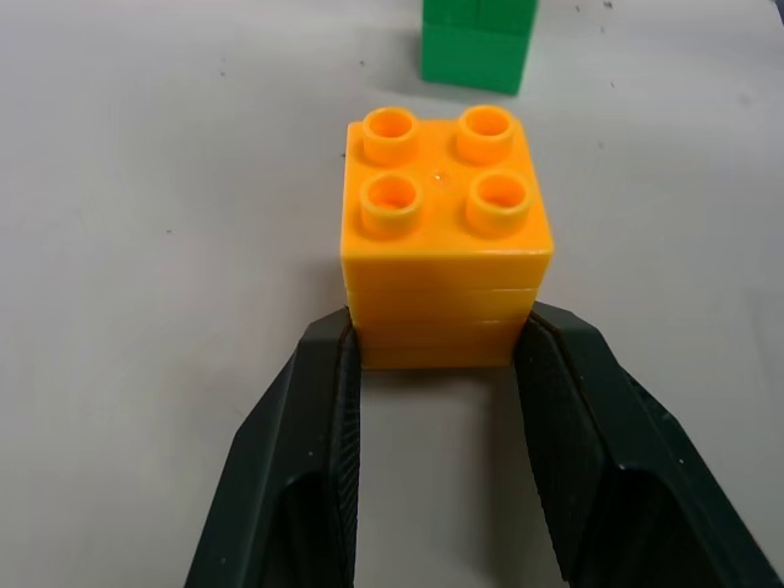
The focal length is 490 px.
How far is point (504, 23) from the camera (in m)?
0.125
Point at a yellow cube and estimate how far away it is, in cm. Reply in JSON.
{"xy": [444, 234], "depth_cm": 7.6}
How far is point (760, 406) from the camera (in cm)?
8.8
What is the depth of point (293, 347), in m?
0.094
